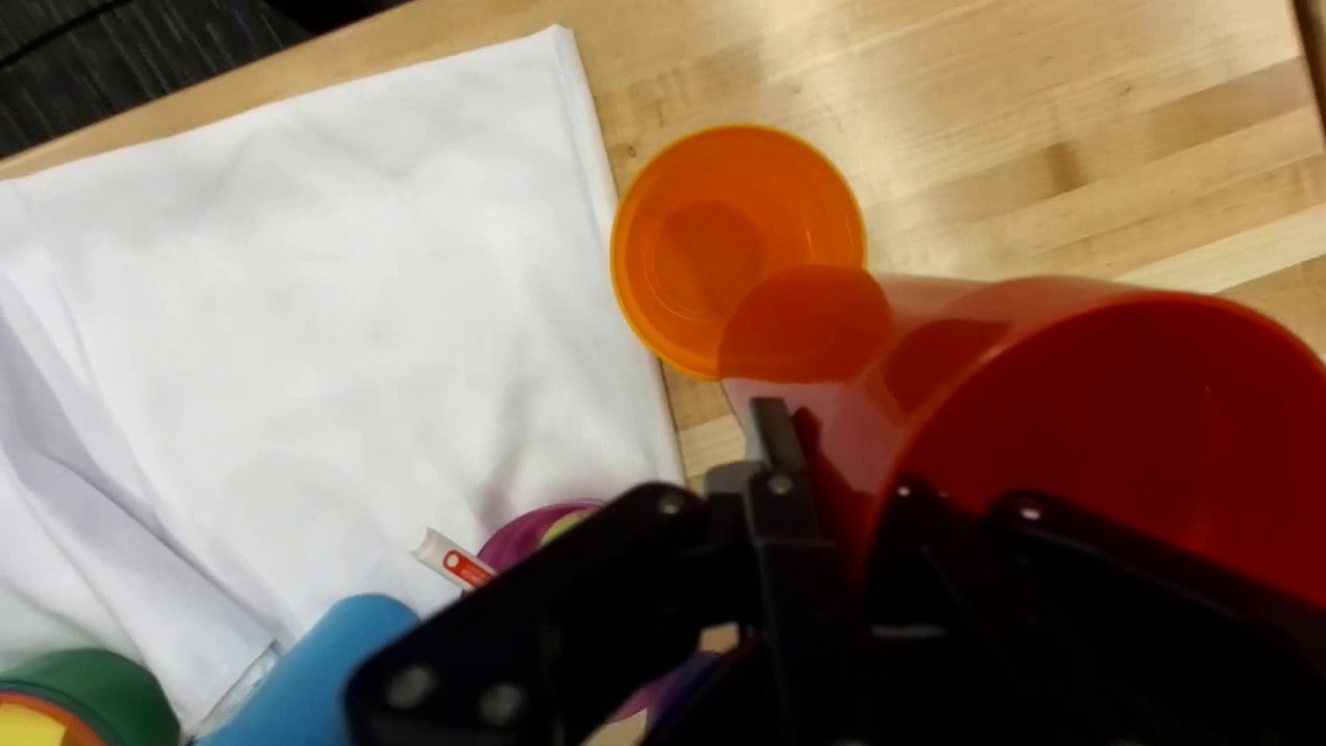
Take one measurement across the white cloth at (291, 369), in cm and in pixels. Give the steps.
Physical size: about 26.2 cm
Edges: (224, 120), (353, 595)
Size in the image = sqrt((353 - 224)^2 + (595 - 120)^2) = 492 px
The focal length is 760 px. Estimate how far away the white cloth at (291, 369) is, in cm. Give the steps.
Depth = focal length * physical size / size in the image = 760 * 26.2 / 492 = 40.5 cm
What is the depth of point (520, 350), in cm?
40.9
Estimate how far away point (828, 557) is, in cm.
10.0
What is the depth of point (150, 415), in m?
0.408
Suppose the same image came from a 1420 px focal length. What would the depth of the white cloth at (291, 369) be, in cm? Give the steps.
Depth = focal length * physical size / size in the image = 1420 * 26.2 / 492 = 75.6 cm
